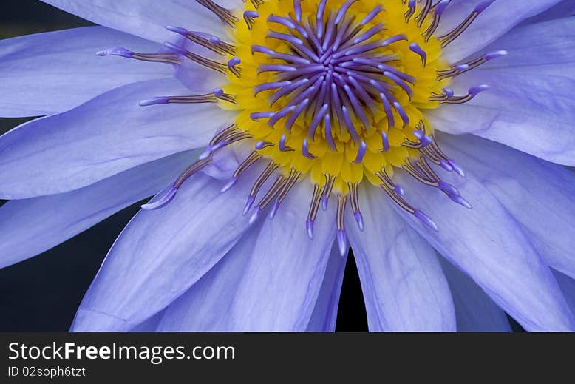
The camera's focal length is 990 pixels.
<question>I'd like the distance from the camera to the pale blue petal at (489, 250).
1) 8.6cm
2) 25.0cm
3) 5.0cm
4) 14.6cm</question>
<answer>4) 14.6cm</answer>
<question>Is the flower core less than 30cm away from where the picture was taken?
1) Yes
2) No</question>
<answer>1) Yes</answer>
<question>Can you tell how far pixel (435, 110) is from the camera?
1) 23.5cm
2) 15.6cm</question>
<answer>2) 15.6cm</answer>
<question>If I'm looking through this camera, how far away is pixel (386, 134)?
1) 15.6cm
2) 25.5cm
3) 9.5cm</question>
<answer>1) 15.6cm</answer>
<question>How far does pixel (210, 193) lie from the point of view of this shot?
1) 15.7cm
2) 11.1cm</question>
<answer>1) 15.7cm</answer>
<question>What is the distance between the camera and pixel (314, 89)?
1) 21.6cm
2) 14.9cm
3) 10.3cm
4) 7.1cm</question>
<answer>2) 14.9cm</answer>
